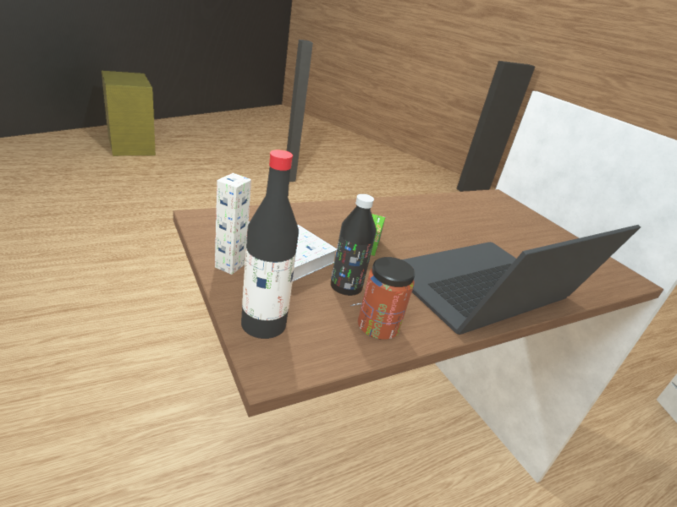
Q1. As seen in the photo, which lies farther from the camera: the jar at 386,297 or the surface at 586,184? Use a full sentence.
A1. In terms of distance to the camera, between the jar at 386,297 and the surface at 586,184 the larger belongs to the surface at 586,184.

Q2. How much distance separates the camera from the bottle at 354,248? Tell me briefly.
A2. The bottle at 354,248 sits 81.0 cm from the camera.

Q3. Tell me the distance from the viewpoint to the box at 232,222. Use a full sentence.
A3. In camera coordinates, the box at 232,222 has a depth of 80.3 cm.

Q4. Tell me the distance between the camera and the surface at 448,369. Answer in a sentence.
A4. The distance between the camera and the surface at 448,369 comes out to 185.8 cm.

